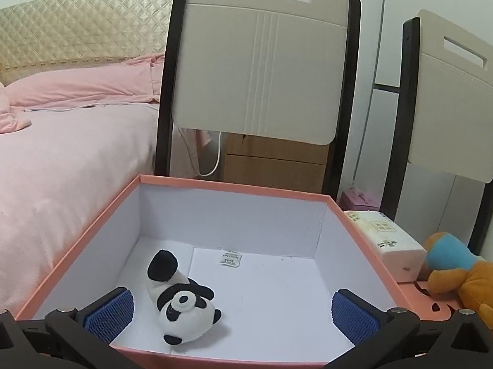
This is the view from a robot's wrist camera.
> The panda plush — real length in inches? No need to be exact. Reply in plain English.
Looks like 4 inches.
> In the real world, how wide is the panda plush in inches? No need to be exact. Reply in plain English.
Maybe 2 inches.
> what depth is the panda plush at
Use inches. No need to be exact. Reply in plain English.
Around 11 inches.
